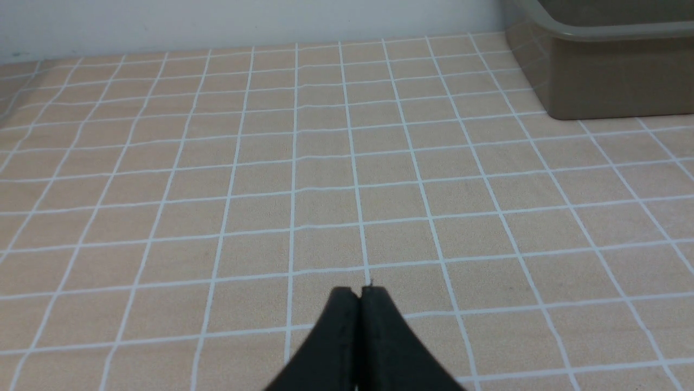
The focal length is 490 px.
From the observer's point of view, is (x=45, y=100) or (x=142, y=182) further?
(x=45, y=100)

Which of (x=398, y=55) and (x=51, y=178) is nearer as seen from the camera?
(x=51, y=178)

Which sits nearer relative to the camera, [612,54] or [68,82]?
[612,54]

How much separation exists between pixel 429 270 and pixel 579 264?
0.093 metres

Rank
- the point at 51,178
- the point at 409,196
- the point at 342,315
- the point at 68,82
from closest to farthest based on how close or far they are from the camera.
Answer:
the point at 342,315 → the point at 409,196 → the point at 51,178 → the point at 68,82

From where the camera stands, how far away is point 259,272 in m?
0.306

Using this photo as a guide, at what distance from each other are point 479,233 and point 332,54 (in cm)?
29.6

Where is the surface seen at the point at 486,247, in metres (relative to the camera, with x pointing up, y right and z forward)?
(-0.030, 0.089, 0.318)

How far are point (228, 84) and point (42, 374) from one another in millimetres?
312

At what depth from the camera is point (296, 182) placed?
14.64 inches

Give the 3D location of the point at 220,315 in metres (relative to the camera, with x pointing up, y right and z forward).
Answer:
(-0.066, -0.074, 0.282)

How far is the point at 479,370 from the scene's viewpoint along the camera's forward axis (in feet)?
0.831

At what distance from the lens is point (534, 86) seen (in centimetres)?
44.6

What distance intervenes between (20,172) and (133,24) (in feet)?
0.728

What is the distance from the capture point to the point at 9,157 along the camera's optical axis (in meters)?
0.404

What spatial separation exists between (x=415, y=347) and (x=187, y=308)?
23.0cm

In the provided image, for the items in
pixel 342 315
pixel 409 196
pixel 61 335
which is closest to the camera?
pixel 342 315

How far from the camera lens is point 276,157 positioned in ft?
1.299

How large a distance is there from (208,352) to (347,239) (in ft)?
0.366

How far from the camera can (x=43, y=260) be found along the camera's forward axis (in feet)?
1.041

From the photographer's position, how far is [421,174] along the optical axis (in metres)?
0.376

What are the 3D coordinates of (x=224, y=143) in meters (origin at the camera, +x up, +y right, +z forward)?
(0.049, -0.105, 0.412)

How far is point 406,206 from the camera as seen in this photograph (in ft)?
1.145
